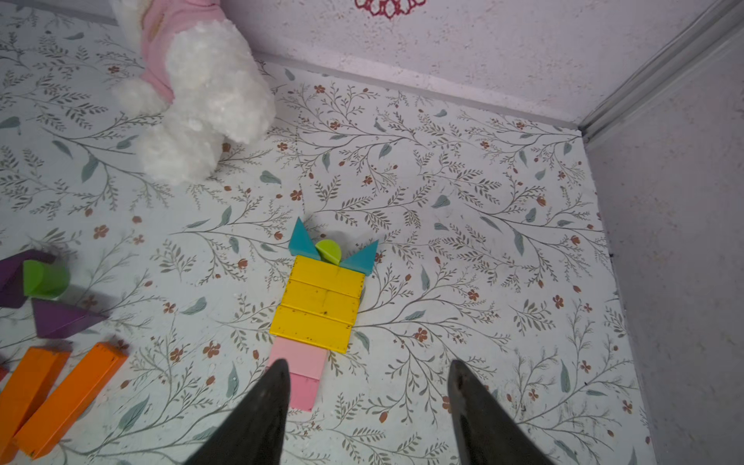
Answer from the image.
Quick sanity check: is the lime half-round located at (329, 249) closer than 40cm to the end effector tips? yes
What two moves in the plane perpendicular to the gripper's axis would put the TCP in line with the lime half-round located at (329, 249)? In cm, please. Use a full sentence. The in-plane displacement from the gripper axis to the lime half-round located at (329, 249) amounts to 5.1cm left and 7.8cm down.
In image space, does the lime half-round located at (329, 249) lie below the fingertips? No.
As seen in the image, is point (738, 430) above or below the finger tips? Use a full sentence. Point (738, 430) appears below the finger tips in the image.
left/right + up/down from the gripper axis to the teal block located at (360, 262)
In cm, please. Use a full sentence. Aligning the claw with the teal block located at (360, 262) in the end effector's frame takes 1.3cm left and 9.2cm down.
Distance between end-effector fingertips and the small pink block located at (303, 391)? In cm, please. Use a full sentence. The straight-line distance between the gripper tips and the small pink block located at (303, 391) is 22.6cm.
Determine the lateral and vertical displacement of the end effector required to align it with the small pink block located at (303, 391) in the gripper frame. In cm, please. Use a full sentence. The in-plane displacement from the gripper axis to the small pink block located at (303, 391) amounts to 7.1cm left and 18.2cm down.
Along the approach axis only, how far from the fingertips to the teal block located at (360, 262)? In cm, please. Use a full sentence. Counting only the direction the gripper points, the teal block located at (360, 262) is ahead of the jaw tips by 20.9cm.
